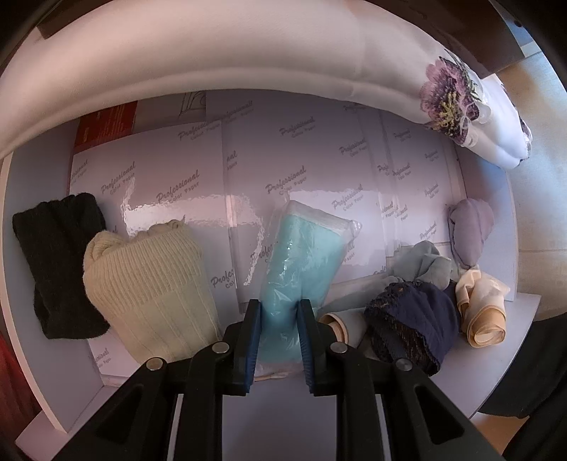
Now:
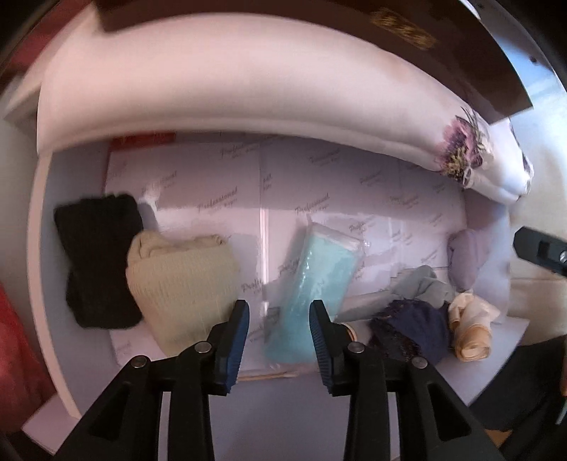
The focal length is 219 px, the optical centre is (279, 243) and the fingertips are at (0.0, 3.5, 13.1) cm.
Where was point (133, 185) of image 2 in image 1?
[94, 183]
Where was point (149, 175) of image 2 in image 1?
[109, 171]
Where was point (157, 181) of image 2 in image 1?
[116, 176]
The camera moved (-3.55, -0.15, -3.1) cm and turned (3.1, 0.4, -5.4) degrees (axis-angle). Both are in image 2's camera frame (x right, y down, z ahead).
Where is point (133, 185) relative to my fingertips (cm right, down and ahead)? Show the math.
Match in image 1: (94, 183)
Lens distortion: too large to triangulate
Depth by eye ≈ 16.7 cm
Right of the camera ≈ -13.8 cm
Down from the camera ≈ -5.5 cm
From the fingertips = (right, down, depth) - fingertips = (-13.8, -5.5, 16.7) - (0.0, 3.5, 13.1) = (-13.8, -9.0, 3.6) cm
Between the fingers? no
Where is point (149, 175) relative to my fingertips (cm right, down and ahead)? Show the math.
Match in image 1: (109, 171)
Lens distortion: too large to triangulate
Depth by eye ≈ 17.1 cm
Right of the camera ≈ -12.1 cm
Down from the camera ≈ -6.4 cm
From the fingertips = (right, down, depth) - fingertips = (-12.1, -6.4, 17.1) - (0.0, 3.5, 13.1) = (-12.1, -9.9, 4.0) cm
Between the fingers? no
